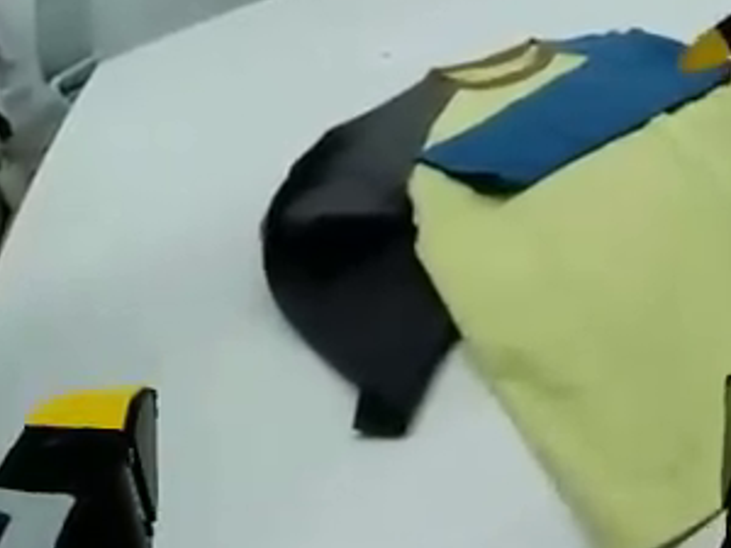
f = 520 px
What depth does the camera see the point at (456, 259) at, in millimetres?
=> 294 millimetres.
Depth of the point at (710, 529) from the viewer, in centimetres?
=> 15.3 centimetres.
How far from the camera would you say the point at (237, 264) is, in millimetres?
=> 350 millimetres.
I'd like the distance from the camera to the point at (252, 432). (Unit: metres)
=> 0.251 metres.
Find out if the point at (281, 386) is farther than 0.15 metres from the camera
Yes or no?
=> Yes.
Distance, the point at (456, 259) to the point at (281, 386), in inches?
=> 4.8 inches.
